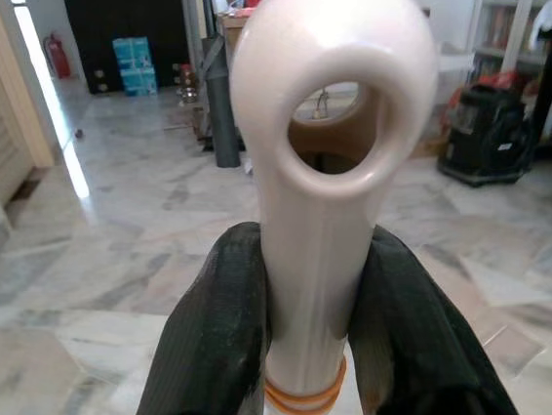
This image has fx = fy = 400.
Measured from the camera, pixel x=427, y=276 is 0.08 meters away.
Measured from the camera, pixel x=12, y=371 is 1.03 meters away.
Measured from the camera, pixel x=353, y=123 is 0.07 meters away.
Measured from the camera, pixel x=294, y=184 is 0.06 meters away.
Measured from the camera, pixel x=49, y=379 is 1.01 meters away.
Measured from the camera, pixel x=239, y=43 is 0.06 meters away.
